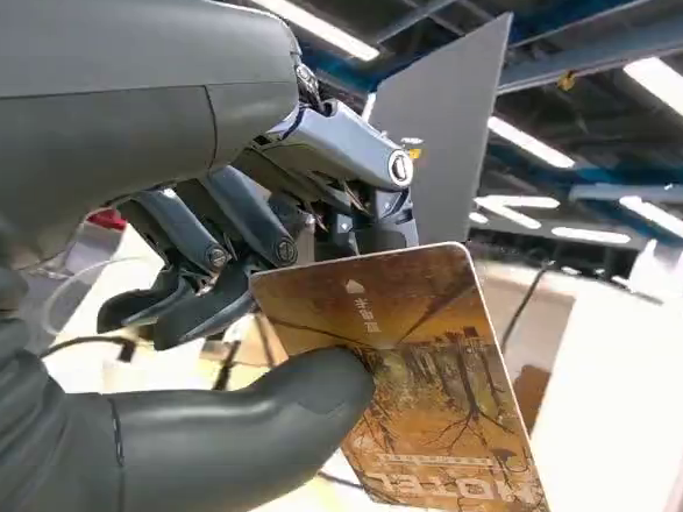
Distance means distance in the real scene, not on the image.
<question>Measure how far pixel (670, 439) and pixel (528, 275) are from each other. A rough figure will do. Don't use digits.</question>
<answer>Eight inches</answer>
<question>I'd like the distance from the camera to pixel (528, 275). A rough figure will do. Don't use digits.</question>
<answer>Nineteen inches</answer>
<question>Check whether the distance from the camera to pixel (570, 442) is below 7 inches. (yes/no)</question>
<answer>No</answer>
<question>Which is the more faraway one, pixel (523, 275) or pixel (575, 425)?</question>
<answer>Pixel (523, 275)</answer>
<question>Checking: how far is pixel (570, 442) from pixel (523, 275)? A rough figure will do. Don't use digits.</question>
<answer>Six inches</answer>
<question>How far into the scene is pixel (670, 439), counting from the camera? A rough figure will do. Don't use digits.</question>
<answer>Eighteen inches</answer>
